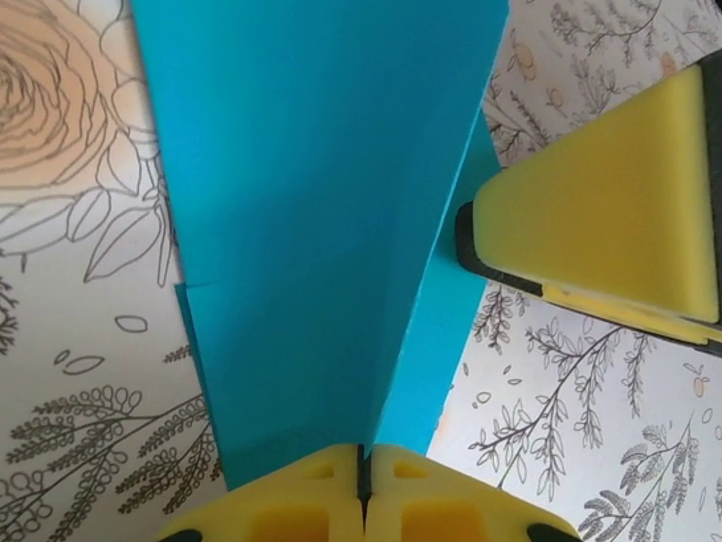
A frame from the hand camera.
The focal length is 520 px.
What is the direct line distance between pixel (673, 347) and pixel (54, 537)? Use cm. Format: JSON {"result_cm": 21.7}
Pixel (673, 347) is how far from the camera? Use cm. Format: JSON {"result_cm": 20.8}
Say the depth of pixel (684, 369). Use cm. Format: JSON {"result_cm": 21.0}
